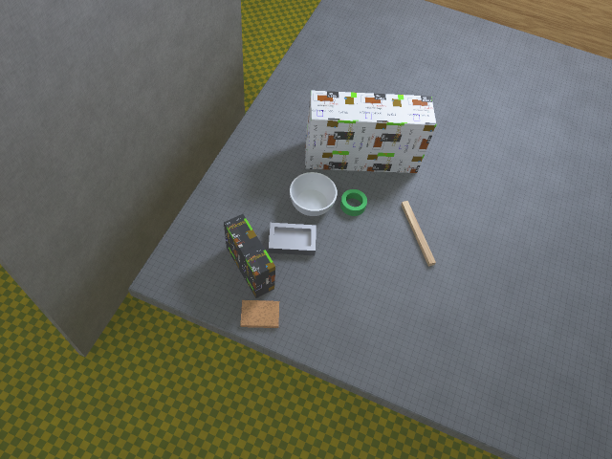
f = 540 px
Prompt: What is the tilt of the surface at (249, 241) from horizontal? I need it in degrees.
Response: Around 0 degrees.

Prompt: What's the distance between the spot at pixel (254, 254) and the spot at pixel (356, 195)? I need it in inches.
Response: Around 10.3 in.

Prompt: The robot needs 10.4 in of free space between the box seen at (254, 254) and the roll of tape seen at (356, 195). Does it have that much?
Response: No.

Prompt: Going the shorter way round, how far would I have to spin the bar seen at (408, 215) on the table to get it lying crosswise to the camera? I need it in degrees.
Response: Around 74 degrees.

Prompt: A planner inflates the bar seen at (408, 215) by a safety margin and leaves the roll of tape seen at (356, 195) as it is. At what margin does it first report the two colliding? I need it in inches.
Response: Around 2.7 in.

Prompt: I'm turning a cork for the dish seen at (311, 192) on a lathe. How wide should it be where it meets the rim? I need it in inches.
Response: Around 3.2 in.

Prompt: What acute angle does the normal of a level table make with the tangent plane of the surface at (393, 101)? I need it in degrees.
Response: Around 90 degrees.

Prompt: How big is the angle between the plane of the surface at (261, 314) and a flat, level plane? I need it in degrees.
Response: Around 0 degrees.

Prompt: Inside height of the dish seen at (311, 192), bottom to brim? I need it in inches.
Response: Around 1.4 in.

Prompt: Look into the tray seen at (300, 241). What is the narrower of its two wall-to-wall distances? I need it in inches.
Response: Around 1.4 in.

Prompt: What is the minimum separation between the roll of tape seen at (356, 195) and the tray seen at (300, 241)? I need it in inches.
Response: Around 2.7 in.

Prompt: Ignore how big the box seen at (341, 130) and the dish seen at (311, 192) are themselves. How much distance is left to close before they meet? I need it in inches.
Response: Around 1.4 in.

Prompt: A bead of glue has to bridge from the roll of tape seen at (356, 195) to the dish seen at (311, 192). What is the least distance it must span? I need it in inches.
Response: Around 0.5 in.

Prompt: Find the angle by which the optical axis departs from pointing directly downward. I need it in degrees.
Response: Around 32 degrees.

